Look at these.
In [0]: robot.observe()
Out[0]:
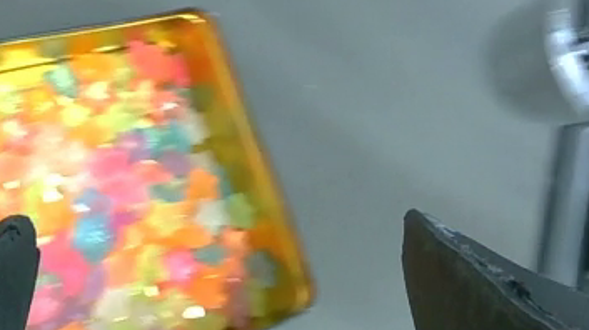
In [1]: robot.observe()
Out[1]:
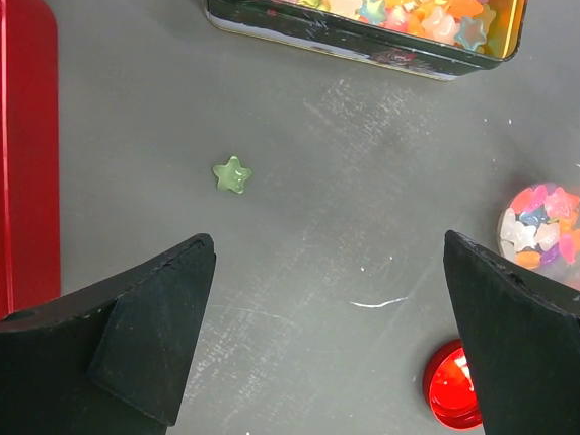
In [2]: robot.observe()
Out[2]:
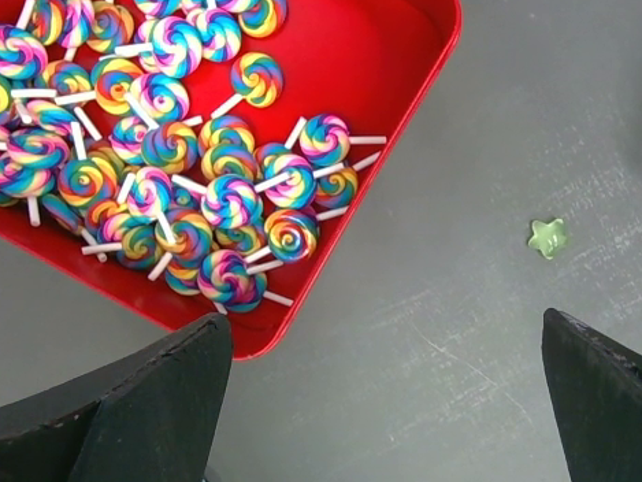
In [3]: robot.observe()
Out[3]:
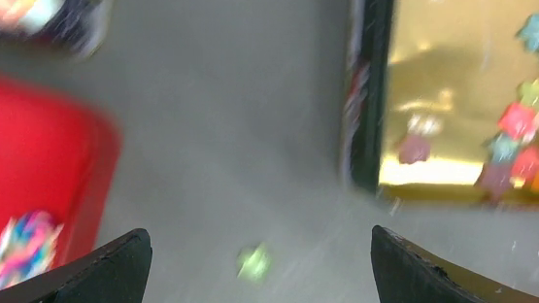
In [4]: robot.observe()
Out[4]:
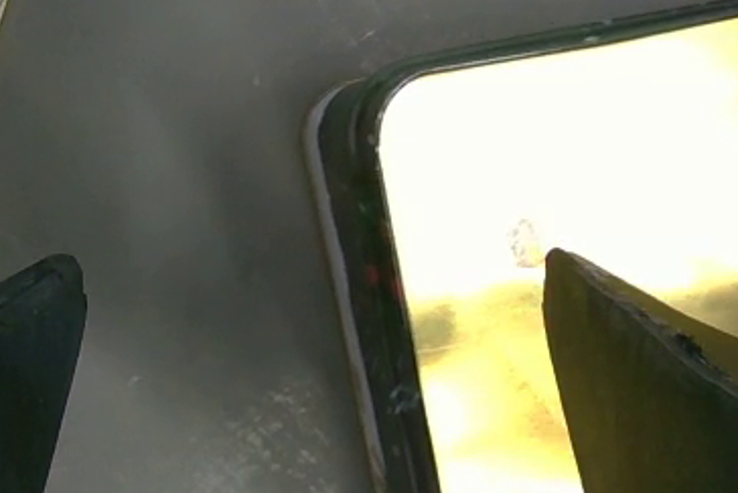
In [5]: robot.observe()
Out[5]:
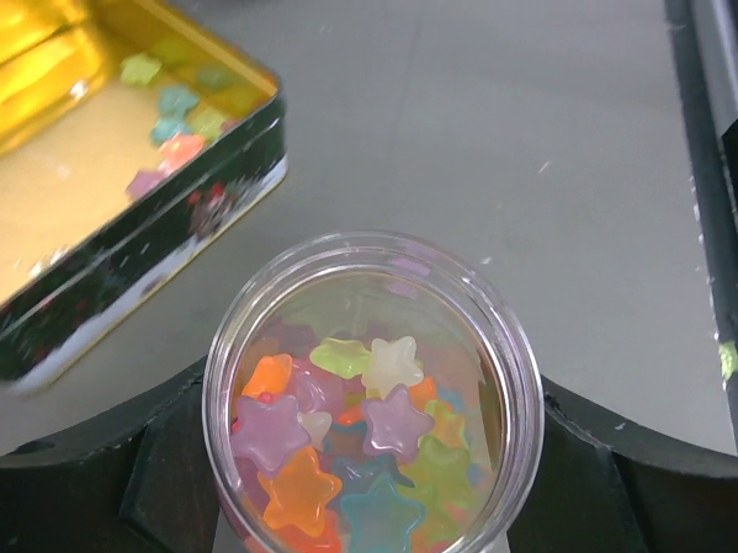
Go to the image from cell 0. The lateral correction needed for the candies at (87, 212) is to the left.
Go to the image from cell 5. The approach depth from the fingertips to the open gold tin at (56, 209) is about 99mm.
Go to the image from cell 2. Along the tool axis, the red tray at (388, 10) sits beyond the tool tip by 182mm.
